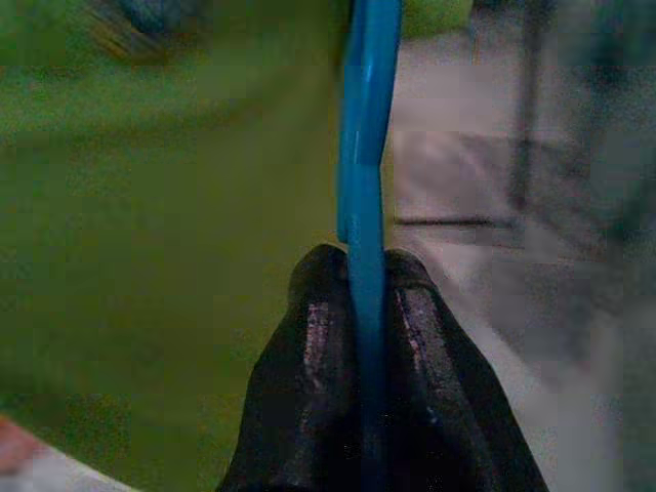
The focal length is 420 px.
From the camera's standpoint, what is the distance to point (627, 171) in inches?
31.83

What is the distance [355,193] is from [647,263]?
926 mm

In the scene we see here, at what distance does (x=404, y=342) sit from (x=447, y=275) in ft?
2.911

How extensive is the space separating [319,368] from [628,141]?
98.9cm

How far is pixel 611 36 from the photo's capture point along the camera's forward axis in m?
0.834

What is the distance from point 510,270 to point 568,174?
281 millimetres

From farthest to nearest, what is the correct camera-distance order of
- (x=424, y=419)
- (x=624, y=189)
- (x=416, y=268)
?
1. (x=624, y=189)
2. (x=416, y=268)
3. (x=424, y=419)

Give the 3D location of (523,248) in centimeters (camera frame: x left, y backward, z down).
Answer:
(-42.4, -89.4, 1.4)

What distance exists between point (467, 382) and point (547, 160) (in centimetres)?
107.9

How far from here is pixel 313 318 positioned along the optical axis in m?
0.066

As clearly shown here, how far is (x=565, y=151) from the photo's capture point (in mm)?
977

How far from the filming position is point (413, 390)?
6.0 centimetres

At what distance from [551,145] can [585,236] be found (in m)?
0.263

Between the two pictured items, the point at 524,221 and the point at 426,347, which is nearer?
the point at 426,347

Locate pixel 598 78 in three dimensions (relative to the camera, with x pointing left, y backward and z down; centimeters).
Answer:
(-55.4, -84.2, -33.6)

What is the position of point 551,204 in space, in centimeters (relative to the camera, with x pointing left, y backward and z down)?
(-50.4, -92.6, -8.5)

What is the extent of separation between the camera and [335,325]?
0.065 meters

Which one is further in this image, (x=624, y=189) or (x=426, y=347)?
(x=624, y=189)

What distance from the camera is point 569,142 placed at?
3.078ft

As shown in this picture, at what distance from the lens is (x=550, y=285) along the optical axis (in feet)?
2.769

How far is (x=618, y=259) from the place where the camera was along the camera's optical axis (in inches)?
32.91

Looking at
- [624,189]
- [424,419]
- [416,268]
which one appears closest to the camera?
[424,419]
